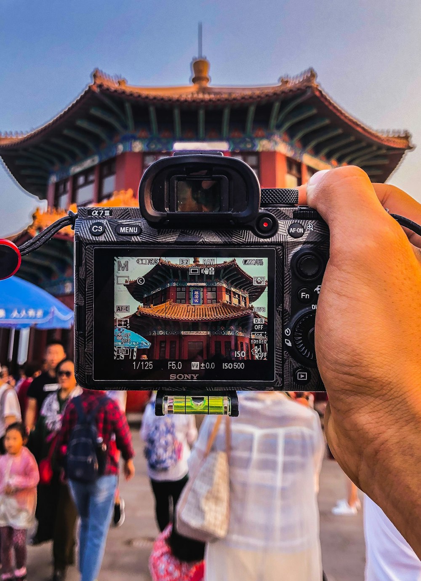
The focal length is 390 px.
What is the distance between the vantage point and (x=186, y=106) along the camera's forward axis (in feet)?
33.9

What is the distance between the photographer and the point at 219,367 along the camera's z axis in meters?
1.16

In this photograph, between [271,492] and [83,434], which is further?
[83,434]

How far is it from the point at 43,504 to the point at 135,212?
138 inches

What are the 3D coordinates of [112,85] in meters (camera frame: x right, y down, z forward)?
(-2.53, -5.31, 10.14)

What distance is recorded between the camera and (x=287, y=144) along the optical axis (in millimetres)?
11289

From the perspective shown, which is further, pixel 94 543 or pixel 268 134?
pixel 268 134

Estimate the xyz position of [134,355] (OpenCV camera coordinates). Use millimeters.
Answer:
(-223, 192, 1151)

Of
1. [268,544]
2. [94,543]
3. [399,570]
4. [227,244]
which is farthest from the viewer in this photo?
[94,543]

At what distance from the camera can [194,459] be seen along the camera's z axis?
2350 mm

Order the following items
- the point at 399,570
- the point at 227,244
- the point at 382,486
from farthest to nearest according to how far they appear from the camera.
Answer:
the point at 399,570 → the point at 227,244 → the point at 382,486

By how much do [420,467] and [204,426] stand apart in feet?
5.56

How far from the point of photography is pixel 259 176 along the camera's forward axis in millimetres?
11086

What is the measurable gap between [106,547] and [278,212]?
13.5 ft

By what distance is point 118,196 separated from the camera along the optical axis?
33.7ft

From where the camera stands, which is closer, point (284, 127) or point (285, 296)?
point (285, 296)

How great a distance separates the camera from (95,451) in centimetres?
307

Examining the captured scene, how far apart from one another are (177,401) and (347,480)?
15.9 ft

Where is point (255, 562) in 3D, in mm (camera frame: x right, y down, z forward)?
(245, 1485, 2139)

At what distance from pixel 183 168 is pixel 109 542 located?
166 inches

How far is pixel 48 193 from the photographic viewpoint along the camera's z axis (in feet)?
43.8

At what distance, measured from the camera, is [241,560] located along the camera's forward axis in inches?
84.3

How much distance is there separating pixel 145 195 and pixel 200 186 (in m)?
0.17
